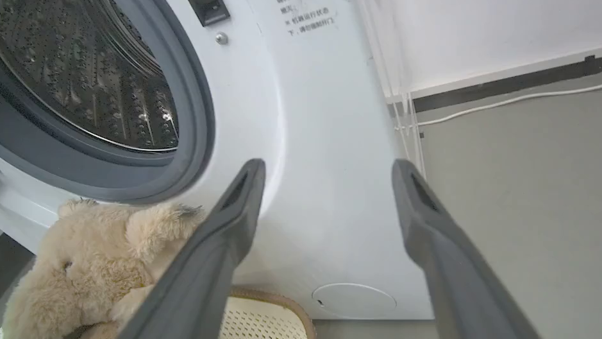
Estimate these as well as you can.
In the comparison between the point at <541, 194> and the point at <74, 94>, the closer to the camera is the point at <74, 94>.
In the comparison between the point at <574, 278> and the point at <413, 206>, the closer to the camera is the point at <413, 206>.
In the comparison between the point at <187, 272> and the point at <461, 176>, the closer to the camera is the point at <187, 272>.
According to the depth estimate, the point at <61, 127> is 43.8 cm from the camera.
